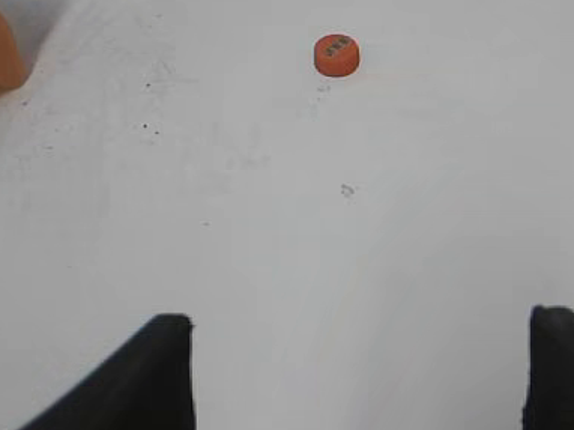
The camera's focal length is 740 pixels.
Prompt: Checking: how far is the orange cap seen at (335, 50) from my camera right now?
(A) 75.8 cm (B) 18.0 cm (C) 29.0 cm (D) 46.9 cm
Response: D

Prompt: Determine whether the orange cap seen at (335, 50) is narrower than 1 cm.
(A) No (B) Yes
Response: A

